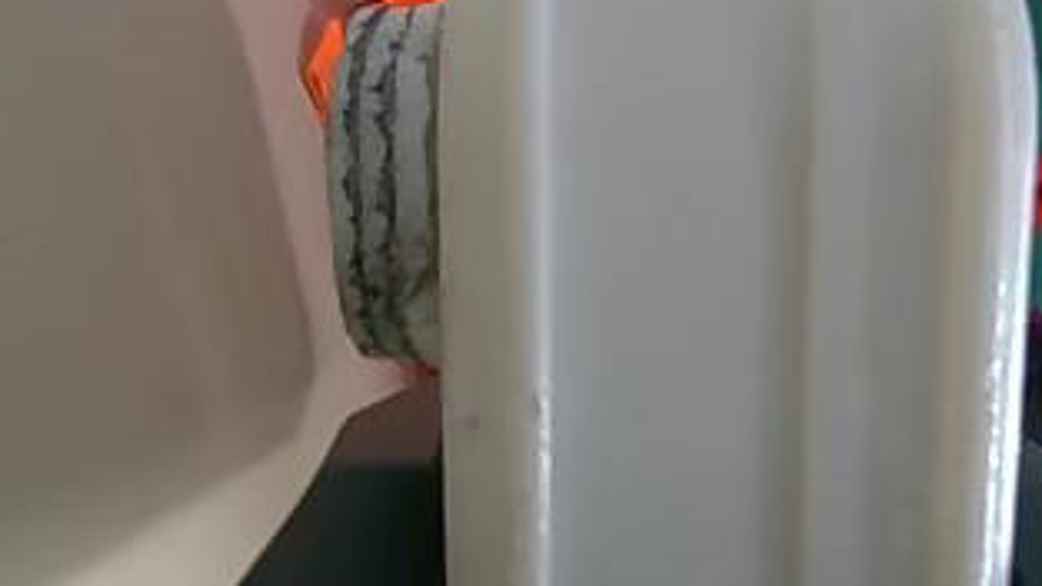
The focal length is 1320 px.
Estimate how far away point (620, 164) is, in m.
0.064
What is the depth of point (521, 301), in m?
0.063
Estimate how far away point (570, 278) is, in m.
0.063
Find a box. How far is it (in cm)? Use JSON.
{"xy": [730, 457], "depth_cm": 6.2}
